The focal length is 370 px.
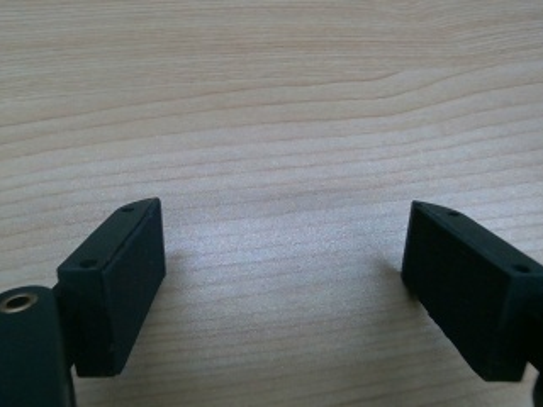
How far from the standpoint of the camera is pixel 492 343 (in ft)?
0.21

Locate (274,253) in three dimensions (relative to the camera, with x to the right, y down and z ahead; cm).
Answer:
(0.1, 1.5, 11.5)

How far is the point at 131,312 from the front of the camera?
7.4cm

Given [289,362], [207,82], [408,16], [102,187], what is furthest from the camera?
[408,16]

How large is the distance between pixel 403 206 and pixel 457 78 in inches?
2.70

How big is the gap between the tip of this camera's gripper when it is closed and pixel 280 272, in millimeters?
13

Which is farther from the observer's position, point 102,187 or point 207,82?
point 207,82

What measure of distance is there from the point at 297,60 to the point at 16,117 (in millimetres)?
112

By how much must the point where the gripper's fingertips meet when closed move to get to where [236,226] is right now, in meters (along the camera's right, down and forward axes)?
(-0.014, 0.000, 0.004)

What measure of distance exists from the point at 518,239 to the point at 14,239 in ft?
0.53

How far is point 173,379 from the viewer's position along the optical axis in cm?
9.6

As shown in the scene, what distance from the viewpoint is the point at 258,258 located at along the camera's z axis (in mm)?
113

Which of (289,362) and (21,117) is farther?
(21,117)

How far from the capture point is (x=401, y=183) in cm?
13.0

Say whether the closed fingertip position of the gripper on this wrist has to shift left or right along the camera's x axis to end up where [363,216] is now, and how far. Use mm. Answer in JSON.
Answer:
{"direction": "right", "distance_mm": 27}

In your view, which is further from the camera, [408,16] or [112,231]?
[408,16]

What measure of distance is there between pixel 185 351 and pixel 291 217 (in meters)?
0.05

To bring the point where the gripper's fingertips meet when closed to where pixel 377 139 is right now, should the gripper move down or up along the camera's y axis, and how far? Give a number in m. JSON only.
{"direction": "up", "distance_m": 0.031}

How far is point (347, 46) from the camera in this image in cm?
16.1

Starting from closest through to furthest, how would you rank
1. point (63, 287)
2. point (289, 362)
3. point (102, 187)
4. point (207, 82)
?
point (63, 287) < point (289, 362) < point (102, 187) < point (207, 82)

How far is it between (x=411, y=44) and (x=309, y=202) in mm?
94

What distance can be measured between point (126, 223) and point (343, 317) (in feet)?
0.22

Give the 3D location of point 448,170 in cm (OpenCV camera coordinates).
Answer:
(6.3, -1.2, 13.4)

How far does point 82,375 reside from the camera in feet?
0.22

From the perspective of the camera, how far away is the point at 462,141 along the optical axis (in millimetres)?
141

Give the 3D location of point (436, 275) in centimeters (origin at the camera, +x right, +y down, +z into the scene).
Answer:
(3.4, 1.5, 7.7)

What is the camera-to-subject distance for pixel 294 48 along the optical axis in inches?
6.21
